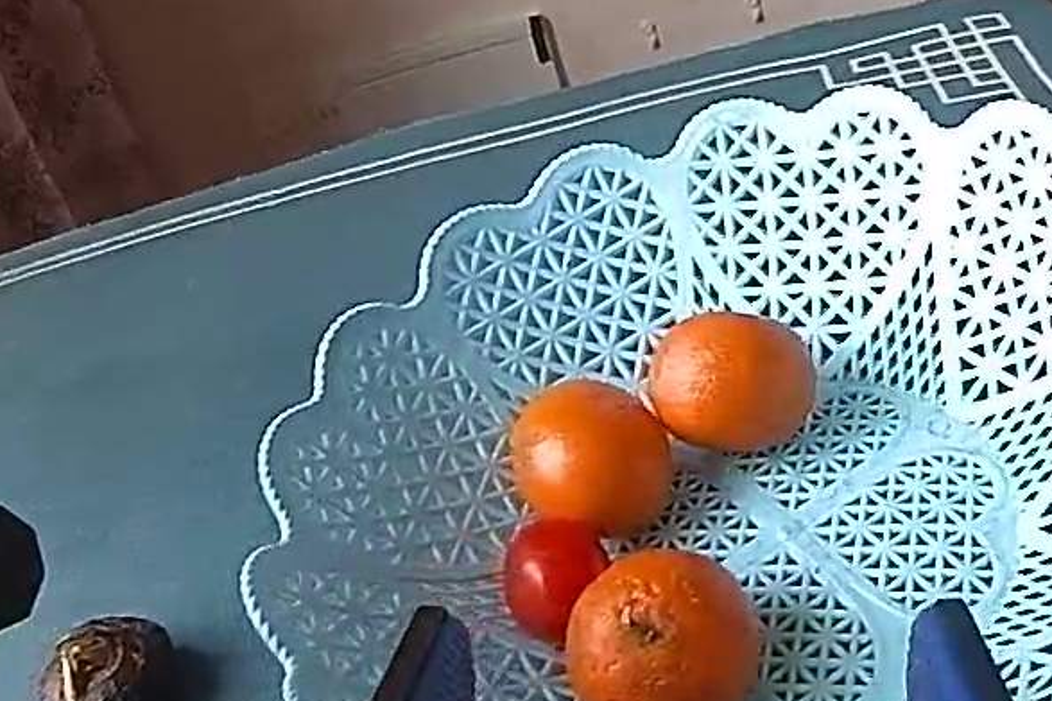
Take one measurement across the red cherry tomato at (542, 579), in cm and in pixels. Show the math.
Real size: about 2.6 cm
Endpoints: (517, 626), (574, 523)
Size in pixels = sqrt((574 - 517)^2 + (626 - 523)^2) = 118 px
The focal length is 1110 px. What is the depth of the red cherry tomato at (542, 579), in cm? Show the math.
Distance = focal length * real size / size in pixels = 1110 * 2.6 / 118 = 24.5 cm
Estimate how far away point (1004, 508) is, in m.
0.244
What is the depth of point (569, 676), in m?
0.213
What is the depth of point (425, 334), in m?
0.282
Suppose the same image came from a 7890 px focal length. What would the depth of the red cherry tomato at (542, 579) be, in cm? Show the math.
Distance = focal length * real size / size in pixels = 7890 * 2.6 / 118 = 173.8 cm
